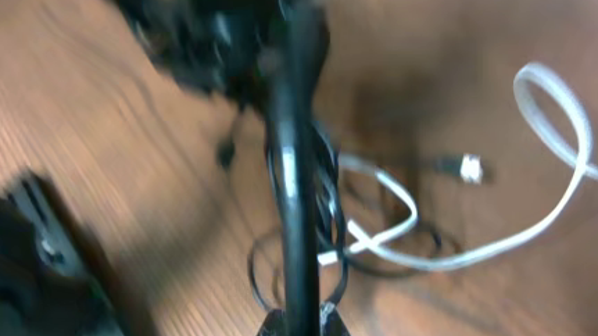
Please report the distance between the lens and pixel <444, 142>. Depth: 37.4 cm.
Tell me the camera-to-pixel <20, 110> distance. It's about 58.2 cm away.
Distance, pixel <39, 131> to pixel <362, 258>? Close to 43.6 cm.
